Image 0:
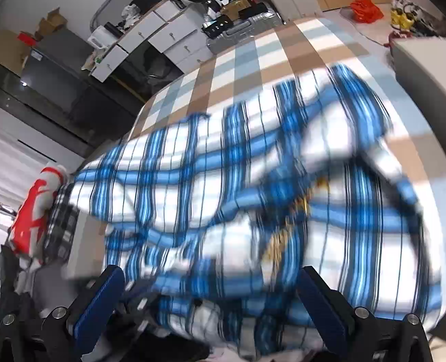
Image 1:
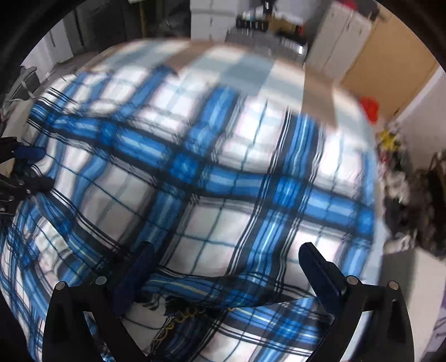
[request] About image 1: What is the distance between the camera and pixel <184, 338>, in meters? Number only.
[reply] 0.08
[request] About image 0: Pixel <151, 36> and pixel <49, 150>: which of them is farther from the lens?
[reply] pixel <49, 150>
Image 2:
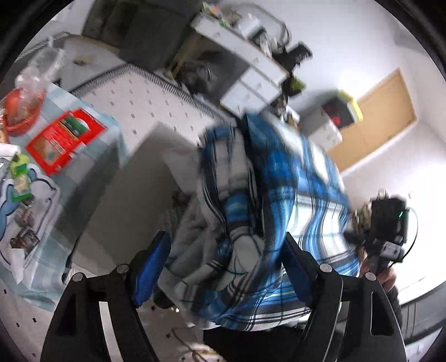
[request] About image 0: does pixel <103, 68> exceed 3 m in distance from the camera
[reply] no
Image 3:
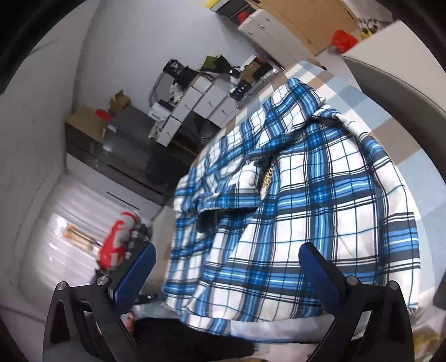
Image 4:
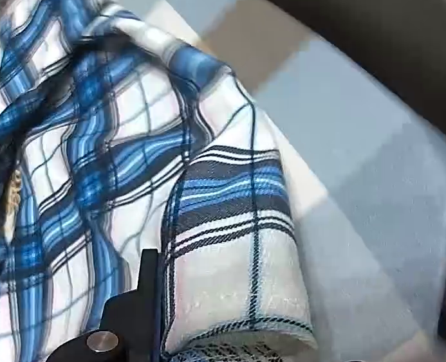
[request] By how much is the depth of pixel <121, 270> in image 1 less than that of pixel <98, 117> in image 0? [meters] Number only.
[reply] 1.67
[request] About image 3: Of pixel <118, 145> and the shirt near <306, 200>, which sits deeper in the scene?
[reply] pixel <118, 145>
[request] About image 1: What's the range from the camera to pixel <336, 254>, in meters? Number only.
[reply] 0.10
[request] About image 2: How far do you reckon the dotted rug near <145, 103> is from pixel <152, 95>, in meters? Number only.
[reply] 0.13
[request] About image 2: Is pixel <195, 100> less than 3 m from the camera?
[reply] yes
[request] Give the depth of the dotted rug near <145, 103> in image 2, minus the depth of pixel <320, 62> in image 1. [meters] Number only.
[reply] 0.29
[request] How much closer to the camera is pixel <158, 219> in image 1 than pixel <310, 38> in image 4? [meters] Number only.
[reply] 0.05
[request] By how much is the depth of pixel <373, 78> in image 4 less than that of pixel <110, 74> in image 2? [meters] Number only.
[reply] 0.73
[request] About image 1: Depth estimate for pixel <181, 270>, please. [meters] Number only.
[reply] 0.10
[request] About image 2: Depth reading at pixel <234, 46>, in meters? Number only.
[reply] 0.93
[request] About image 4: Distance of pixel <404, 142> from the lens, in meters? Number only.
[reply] 0.12
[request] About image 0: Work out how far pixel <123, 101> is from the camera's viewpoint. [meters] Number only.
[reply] 1.65
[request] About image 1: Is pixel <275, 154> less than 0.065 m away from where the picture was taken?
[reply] no
